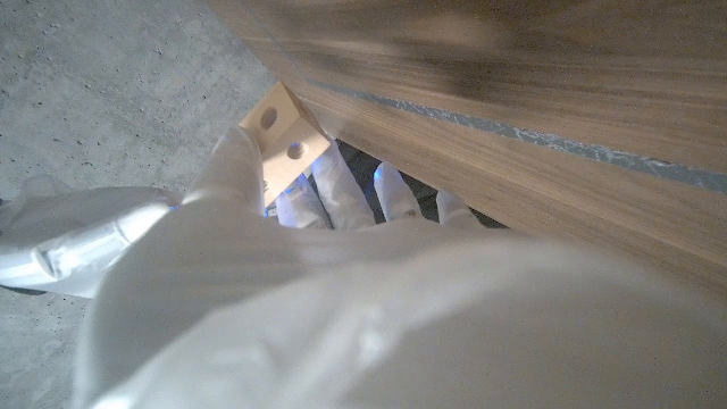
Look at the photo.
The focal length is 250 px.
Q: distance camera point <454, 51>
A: 0.196 m
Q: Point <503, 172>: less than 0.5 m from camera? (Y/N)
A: Y
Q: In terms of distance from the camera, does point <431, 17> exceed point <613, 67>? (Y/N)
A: Y
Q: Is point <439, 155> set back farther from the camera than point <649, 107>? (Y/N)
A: Y
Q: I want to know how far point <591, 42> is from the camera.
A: 0.131 m
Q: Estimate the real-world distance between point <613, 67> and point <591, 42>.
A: 0.018 m
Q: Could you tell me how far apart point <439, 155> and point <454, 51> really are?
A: 0.190 m
